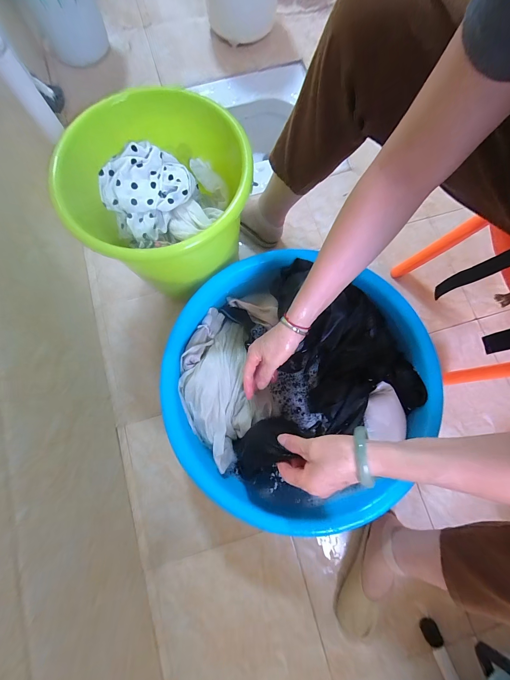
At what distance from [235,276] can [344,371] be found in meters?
0.27

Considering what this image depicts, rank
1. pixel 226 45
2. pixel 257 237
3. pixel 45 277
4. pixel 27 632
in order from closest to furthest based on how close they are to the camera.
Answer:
pixel 27 632 < pixel 45 277 < pixel 257 237 < pixel 226 45

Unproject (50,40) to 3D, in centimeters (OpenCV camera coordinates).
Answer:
(-59.3, -87.1, 80.5)

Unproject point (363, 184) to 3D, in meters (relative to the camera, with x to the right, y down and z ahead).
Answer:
(0.125, -0.179, 0.320)

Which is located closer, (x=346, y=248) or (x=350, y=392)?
(x=346, y=248)

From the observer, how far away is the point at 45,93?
705 mm

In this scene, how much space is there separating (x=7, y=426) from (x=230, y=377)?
0.32 meters

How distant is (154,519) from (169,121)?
808mm

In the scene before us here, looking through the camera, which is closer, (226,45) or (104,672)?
(104,672)

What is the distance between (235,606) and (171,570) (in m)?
0.15

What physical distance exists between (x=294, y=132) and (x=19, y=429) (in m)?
0.61

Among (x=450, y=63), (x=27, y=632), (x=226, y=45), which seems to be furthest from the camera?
(x=226, y=45)

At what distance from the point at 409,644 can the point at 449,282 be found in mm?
722

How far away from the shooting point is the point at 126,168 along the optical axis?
0.52 metres

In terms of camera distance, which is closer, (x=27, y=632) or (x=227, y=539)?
(x=27, y=632)

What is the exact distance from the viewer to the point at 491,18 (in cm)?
18.3

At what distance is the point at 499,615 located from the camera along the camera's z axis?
0.34 m

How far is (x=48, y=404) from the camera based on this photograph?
0.46 metres

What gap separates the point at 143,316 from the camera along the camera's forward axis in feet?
2.22

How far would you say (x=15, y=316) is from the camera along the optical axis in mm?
448

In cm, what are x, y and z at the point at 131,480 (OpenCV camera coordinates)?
(-28.2, 31.9, 63.1)

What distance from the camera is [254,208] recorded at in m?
0.66

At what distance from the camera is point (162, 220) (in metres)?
0.55
